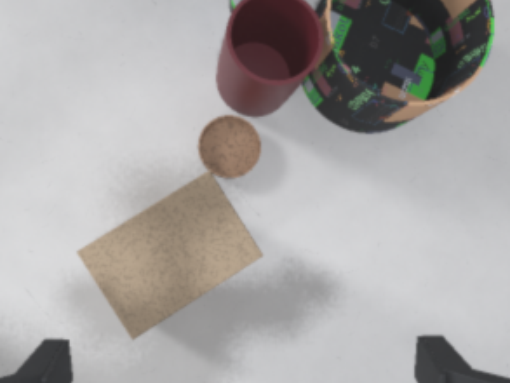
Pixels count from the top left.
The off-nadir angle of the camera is 11°.
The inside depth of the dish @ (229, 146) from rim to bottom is 0.4 in.
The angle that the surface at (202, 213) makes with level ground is 0°.
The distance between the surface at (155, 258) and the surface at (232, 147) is 7.2 in.
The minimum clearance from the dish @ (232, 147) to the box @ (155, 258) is 0.9 in.
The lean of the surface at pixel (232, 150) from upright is 90°.
